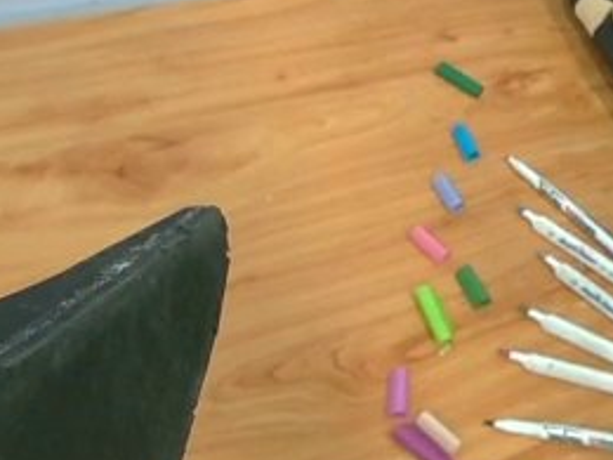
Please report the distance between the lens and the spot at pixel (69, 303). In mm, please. Estimated at 109 mm.
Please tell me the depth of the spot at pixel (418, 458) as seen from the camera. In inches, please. Looks like 22.5 in.
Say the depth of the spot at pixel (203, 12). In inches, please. 29.9 in.
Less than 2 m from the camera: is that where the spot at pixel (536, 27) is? Yes.
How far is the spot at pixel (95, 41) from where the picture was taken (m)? Roughly 0.733 m.
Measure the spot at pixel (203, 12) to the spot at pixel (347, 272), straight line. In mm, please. roughly 261 mm
